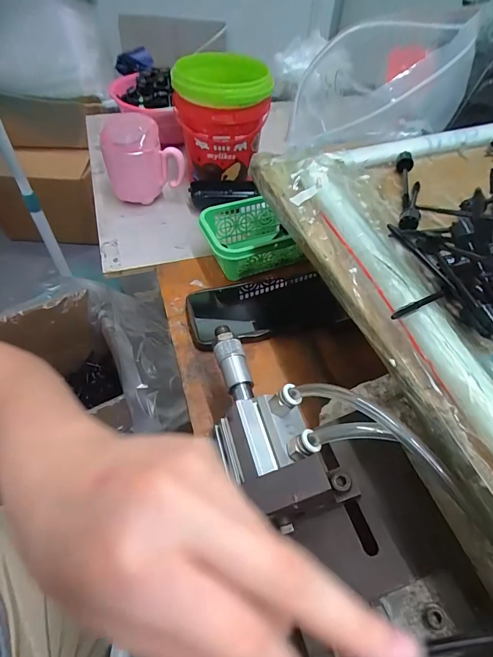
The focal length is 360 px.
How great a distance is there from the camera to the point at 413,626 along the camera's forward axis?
0.200 meters

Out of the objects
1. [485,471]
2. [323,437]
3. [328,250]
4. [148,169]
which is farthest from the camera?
[148,169]

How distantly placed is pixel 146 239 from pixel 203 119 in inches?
6.72

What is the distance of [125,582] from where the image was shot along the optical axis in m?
0.098

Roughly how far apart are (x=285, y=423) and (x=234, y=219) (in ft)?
1.010

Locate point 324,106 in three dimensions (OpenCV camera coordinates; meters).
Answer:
(0.124, -0.352, 0.572)

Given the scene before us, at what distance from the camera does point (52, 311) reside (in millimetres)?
770

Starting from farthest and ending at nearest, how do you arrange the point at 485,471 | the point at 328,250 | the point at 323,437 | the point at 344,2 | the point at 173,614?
the point at 344,2 > the point at 328,250 > the point at 323,437 > the point at 485,471 > the point at 173,614

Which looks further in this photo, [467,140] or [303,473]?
[467,140]

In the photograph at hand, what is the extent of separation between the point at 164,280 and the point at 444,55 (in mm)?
397

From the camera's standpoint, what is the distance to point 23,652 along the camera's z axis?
0.319 metres

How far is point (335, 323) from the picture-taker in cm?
39.1

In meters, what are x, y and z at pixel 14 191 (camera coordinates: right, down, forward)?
(-0.925, -0.548, 1.437)

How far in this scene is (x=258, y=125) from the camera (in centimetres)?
49.1

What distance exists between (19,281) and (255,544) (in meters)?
1.841

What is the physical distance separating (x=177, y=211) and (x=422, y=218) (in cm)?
34.8

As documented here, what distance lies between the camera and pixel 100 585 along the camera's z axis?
0.100 metres

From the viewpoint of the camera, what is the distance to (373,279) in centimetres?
24.2

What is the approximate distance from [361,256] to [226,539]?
205 millimetres

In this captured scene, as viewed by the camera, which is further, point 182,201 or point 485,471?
point 182,201

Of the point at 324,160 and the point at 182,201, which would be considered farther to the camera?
the point at 182,201

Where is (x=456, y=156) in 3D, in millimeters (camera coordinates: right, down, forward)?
(220, -181, 378)

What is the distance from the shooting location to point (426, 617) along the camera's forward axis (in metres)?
0.199
